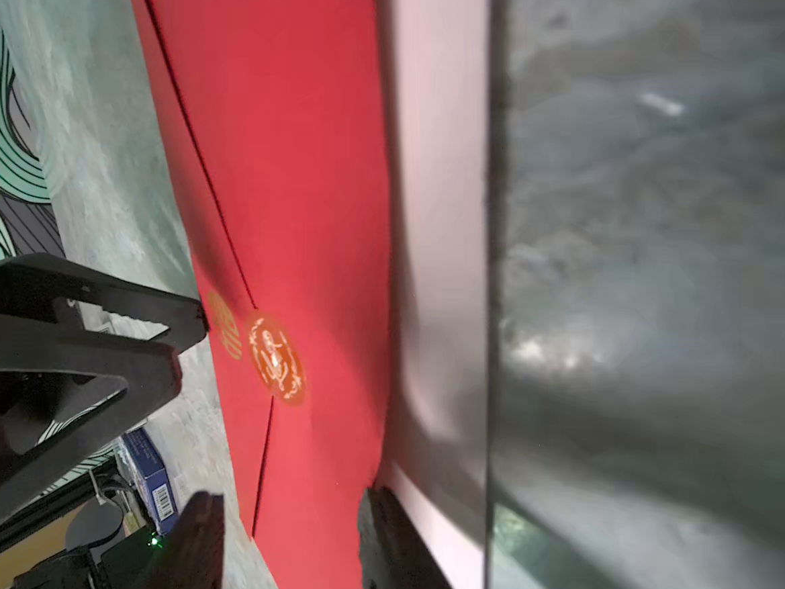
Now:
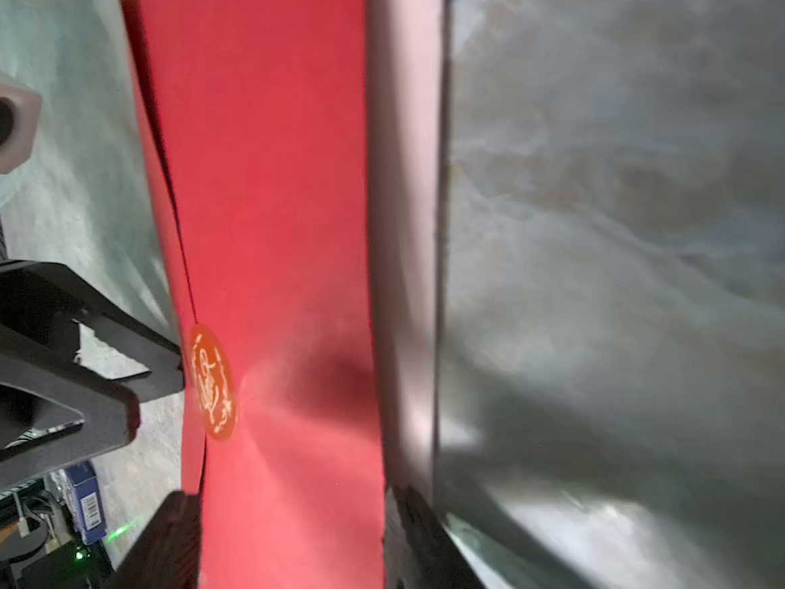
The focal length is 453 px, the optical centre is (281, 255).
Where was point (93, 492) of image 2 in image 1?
[164, 485]
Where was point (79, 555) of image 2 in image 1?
[154, 540]
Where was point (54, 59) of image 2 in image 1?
[88, 29]
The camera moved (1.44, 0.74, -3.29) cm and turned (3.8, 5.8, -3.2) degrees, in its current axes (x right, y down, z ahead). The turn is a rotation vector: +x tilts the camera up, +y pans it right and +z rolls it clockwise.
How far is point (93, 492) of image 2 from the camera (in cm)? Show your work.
Same point in image 1: (164, 485)
Lens distortion: small, but non-square pixels can throw off triangulation
Estimated depth ≈ 39.8 cm
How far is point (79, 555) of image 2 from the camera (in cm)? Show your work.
Same point in image 1: (154, 540)
Lens distortion: small, but non-square pixels can throw off triangulation
Estimated depth ≈ 45.1 cm
